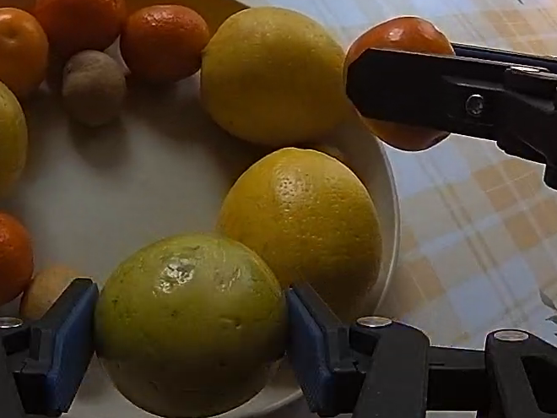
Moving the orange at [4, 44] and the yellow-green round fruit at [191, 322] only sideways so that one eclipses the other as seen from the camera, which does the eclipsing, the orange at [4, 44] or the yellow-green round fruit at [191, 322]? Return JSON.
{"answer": "the yellow-green round fruit"}
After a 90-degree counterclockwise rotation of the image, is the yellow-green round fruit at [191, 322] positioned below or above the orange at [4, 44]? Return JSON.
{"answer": "above"}
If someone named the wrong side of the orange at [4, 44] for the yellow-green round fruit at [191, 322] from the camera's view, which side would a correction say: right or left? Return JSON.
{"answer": "right"}
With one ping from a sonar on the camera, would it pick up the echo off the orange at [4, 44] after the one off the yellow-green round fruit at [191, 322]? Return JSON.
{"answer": "yes"}
